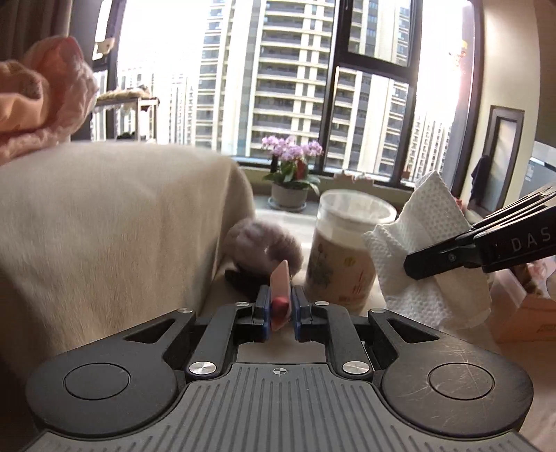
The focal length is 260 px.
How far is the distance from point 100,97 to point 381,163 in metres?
2.41

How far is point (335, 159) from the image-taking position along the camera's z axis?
2108 millimetres

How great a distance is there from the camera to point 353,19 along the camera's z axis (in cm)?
148.9

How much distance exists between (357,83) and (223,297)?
2090 mm

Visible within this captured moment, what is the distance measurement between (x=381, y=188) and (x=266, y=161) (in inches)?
38.74

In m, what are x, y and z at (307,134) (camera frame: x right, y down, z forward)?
(0.234, -0.786, 2.027)

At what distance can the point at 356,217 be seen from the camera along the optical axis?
214 millimetres

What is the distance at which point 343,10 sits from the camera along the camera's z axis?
56.83 inches

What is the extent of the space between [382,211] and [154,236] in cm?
20.3

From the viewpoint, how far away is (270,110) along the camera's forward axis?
1957 mm

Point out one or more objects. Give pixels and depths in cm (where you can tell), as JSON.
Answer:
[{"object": "potted orchid", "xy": [292, 174], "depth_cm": 175.1}, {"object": "beige cushion", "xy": [115, 223], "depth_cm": 10.5}, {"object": "small pink hair clip", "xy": [280, 290]}, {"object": "fluffy lilac scrunchie", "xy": [264, 245], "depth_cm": 25.1}, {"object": "clear lidded jar", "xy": [344, 257]}]

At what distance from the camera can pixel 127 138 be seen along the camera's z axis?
164.1 cm

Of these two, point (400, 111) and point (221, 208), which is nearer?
point (221, 208)

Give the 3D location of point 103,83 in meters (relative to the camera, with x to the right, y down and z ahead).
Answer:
(-1.637, -1.371, 1.725)

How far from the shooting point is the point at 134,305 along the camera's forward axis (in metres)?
0.11

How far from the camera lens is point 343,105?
1.89 meters

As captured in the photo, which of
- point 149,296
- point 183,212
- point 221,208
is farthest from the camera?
point 221,208
